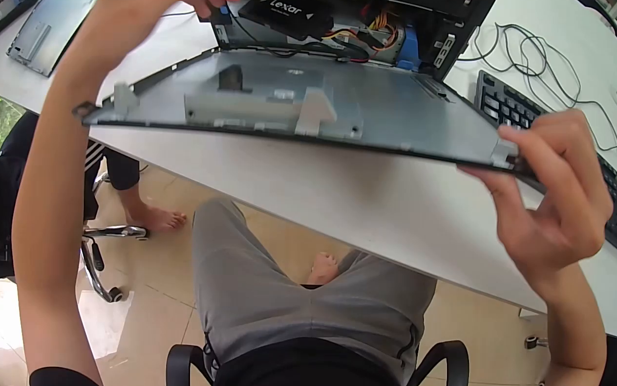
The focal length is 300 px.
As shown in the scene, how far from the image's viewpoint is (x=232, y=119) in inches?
5.53

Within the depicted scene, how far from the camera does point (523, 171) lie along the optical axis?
0.137 m

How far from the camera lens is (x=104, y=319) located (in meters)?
0.943

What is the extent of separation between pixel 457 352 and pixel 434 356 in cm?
8.6

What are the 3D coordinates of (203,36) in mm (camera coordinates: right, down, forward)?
(-166, -258, 423)

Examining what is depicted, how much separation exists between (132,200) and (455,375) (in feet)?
3.501

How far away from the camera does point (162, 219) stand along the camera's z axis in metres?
1.013

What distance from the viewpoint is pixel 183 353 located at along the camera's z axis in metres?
0.465

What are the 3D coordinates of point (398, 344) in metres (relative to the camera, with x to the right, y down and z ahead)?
(0.167, 0.267, 0.472)

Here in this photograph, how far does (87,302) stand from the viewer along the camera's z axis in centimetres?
95.7

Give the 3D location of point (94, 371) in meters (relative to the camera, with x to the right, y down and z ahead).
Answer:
(-0.202, 0.177, 0.196)

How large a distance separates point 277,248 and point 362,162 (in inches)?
27.27

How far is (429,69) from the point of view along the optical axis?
345 millimetres

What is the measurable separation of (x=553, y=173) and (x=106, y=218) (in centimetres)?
126.2

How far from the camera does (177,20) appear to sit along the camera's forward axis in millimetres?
403

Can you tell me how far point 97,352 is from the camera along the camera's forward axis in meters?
0.888
